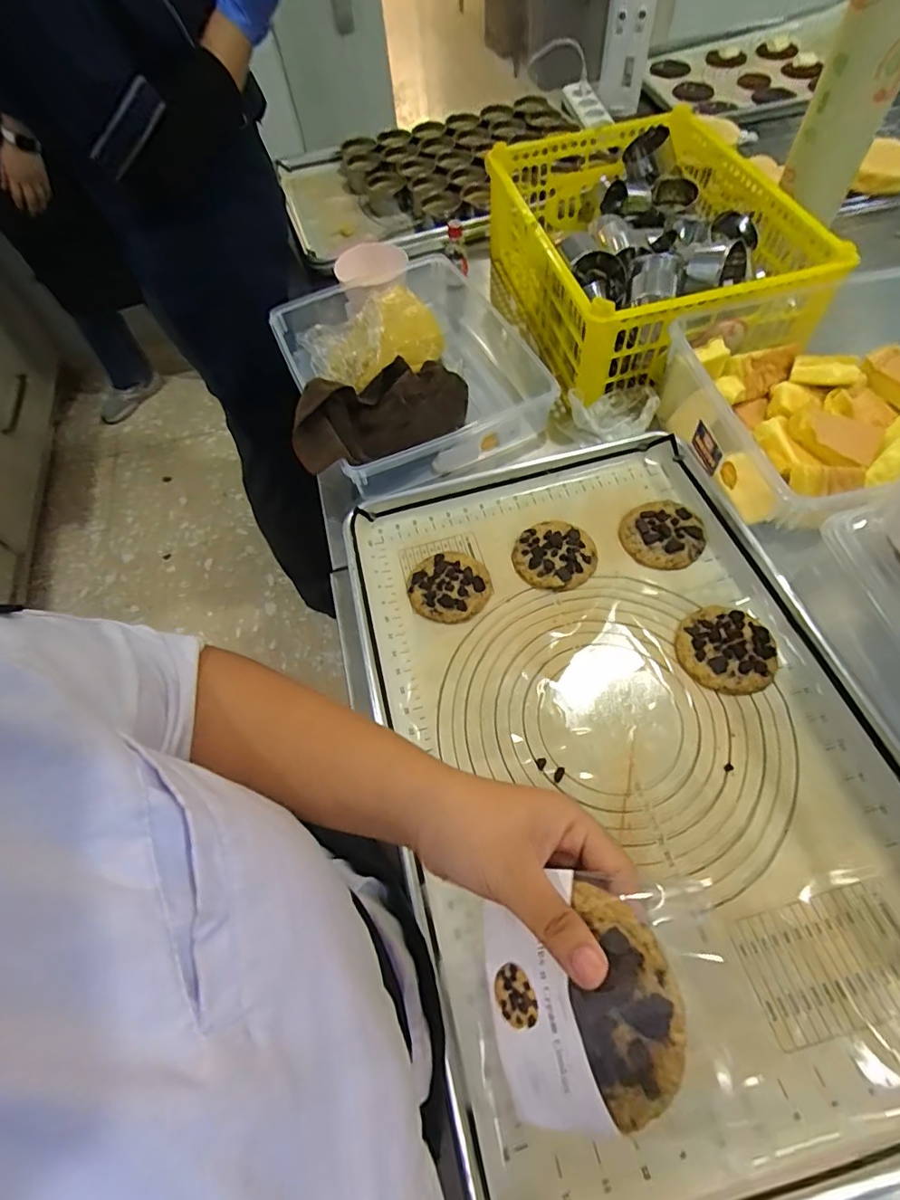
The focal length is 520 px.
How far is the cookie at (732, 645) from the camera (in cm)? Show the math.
Opposite edges: (674, 652), (778, 652)
Physical size ≈ 9.6 cm
Apparent size = 778 - 674 = 104 px
Depth = focal length * physical size / apparent size = 520 * 9.6 / 104 = 48.0 cm
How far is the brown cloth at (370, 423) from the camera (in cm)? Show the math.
Opposite edges: (292, 434), (468, 388)
Physical size ≈ 22.1 cm
Apparent size = sqrt((468 - 292)^2 + (434 - 388)^2) = 182 px
Depth = focal length * physical size / apparent size = 520 * 22.1 / 182 = 63.1 cm
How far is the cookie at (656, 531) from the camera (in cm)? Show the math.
Opposite edges: (618, 535), (706, 536)
Physical size ≈ 9.4 cm
Apparent size = sqrt((706 - 618)^2 + (536 - 535)^2) = 88 px
Depth = focal length * physical size / apparent size = 520 * 9.4 / 88 = 55.5 cm
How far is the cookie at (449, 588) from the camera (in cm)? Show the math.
Opposite edges: (406, 588), (492, 588)
Physical size ≈ 8.9 cm
Apparent size = 492 - 406 = 86 px
Depth = focal length * physical size / apparent size = 520 * 8.9 / 86 = 53.8 cm
